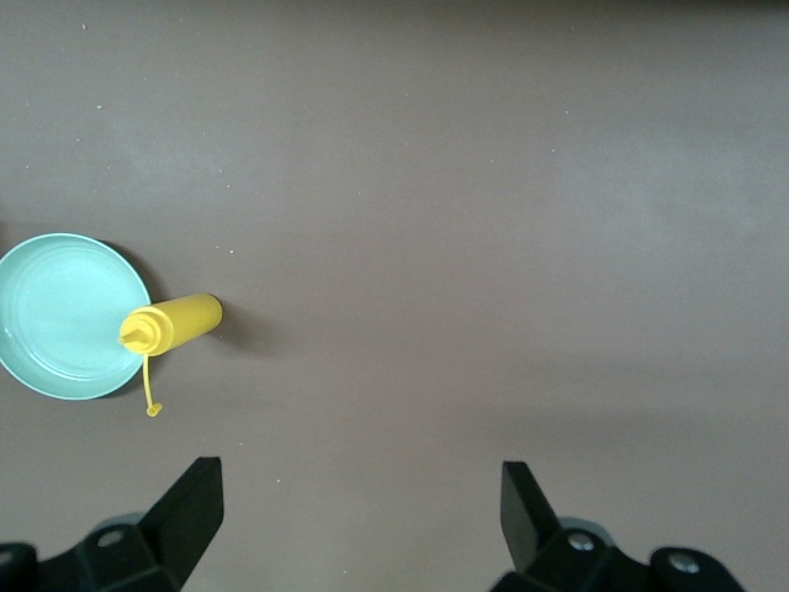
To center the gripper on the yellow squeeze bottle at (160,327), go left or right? left
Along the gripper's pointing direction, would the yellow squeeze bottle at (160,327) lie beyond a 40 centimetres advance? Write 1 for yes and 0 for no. 0
